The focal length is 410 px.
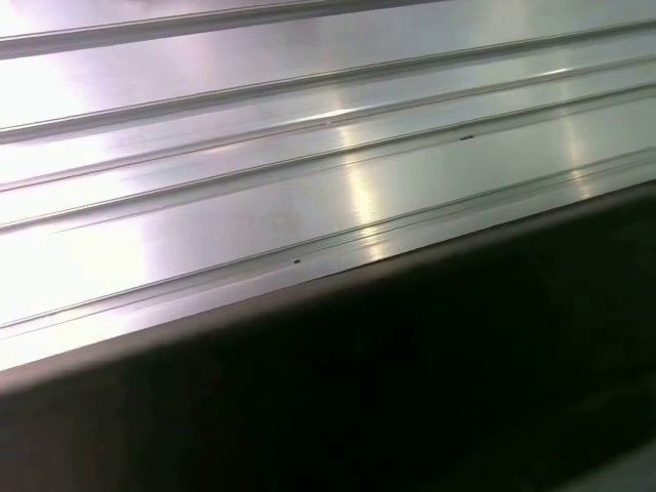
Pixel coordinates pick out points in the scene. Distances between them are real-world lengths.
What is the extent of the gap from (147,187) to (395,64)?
139 millimetres

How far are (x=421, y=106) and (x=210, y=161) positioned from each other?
4.57 inches

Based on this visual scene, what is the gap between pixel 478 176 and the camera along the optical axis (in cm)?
23.1

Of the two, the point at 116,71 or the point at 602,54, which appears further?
the point at 602,54

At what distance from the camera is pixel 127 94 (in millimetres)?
182

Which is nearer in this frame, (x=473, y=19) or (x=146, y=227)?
(x=146, y=227)

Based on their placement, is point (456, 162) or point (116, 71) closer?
point (116, 71)

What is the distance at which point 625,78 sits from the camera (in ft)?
0.84

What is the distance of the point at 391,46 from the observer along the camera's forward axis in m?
0.21

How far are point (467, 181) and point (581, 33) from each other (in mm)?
119

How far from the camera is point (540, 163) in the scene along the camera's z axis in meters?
0.24

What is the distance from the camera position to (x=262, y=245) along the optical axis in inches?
7.94

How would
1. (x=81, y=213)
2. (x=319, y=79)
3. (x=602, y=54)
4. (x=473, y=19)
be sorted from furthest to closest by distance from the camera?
(x=602, y=54) → (x=473, y=19) → (x=319, y=79) → (x=81, y=213)

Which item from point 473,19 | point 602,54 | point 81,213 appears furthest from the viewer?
point 602,54

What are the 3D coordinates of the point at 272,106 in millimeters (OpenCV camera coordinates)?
(-26, -70, 198)

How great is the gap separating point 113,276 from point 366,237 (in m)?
0.12

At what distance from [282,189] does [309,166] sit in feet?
0.06

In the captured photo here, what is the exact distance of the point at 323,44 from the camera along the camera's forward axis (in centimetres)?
20.4

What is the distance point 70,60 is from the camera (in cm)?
17.9

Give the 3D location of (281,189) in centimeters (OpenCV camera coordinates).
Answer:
(-2.2, -3.0, 20.3)

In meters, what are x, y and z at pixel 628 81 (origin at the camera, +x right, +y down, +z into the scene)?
(0.193, -0.108, 0.256)

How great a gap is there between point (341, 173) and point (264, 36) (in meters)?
0.08

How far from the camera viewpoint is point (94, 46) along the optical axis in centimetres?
18.2
